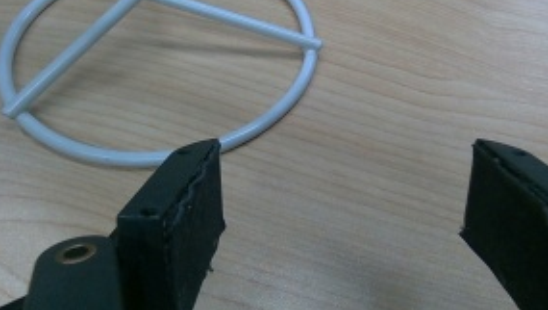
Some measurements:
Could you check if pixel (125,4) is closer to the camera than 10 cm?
no

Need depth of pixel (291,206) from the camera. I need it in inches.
5.7 in

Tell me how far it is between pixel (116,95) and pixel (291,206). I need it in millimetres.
86 mm

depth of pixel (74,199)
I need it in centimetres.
14.8 cm

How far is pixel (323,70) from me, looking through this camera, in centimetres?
18.3 cm

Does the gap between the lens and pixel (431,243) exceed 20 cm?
no

